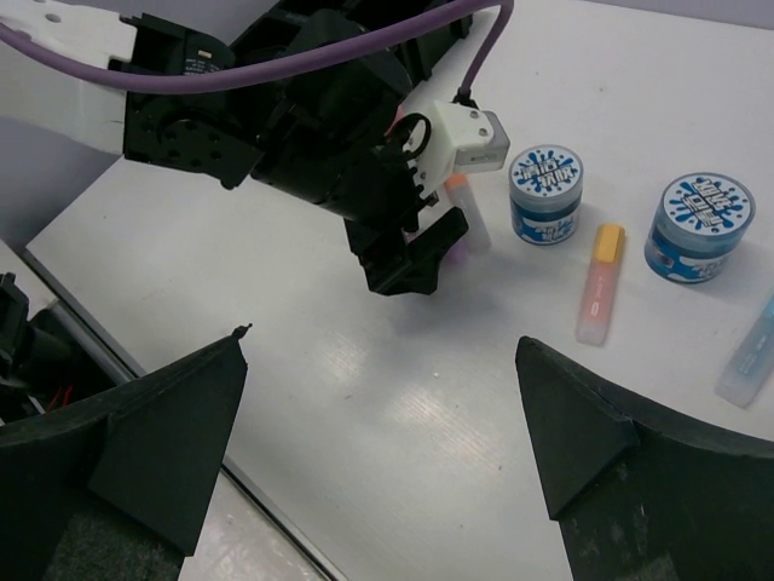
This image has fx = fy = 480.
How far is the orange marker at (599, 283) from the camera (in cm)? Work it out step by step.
Real size ≈ 2.4 cm
Endpoints: (587, 281), (615, 287)
Size in the image = sqrt((615 - 587)^2 + (287 - 281)^2) = 29 px
Distance = focal length * real size / size in the image = 480 * 2.4 / 29 = 39.7 cm
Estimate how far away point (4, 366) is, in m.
0.438
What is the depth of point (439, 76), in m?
0.613
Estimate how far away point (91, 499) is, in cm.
7.6
